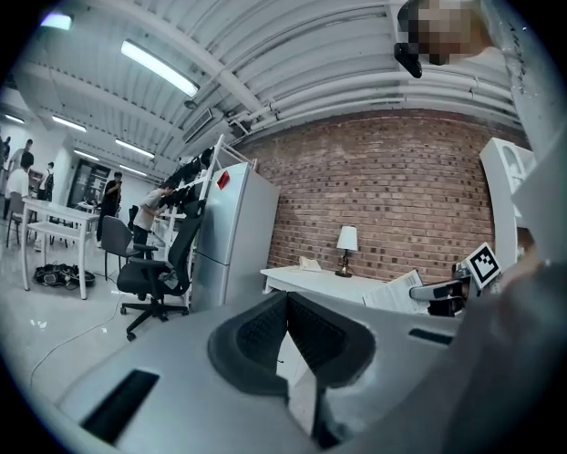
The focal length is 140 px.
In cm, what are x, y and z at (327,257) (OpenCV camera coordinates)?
(39.1, 27.1, 117.1)

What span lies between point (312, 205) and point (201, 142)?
102.57 inches

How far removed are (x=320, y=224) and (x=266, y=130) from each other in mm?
1756

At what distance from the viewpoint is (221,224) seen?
1.048 m

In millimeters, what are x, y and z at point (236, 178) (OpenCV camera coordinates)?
(-388, -404, 1067)

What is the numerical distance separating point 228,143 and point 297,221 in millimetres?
2061

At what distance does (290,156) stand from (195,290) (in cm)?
182.8

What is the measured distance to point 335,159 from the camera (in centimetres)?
129.0

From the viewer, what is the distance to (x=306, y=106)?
1.280 metres

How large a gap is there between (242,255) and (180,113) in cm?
292.5

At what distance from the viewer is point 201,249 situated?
1.156 metres

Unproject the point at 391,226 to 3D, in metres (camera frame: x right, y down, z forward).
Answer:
(0.867, -0.002, 0.939)

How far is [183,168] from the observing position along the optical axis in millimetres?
1625

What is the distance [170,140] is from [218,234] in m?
3.495

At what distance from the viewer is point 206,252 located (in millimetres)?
1105

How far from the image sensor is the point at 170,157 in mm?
3265

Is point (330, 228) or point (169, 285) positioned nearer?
point (169, 285)

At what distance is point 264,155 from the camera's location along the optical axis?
1.851 metres

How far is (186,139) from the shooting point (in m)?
2.139

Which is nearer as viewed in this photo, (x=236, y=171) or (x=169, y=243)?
(x=236, y=171)

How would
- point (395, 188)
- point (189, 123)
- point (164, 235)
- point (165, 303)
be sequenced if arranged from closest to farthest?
point (395, 188), point (165, 303), point (164, 235), point (189, 123)

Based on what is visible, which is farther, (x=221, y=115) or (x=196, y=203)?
(x=221, y=115)

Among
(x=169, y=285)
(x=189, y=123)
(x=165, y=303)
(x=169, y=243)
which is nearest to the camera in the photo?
(x=169, y=285)
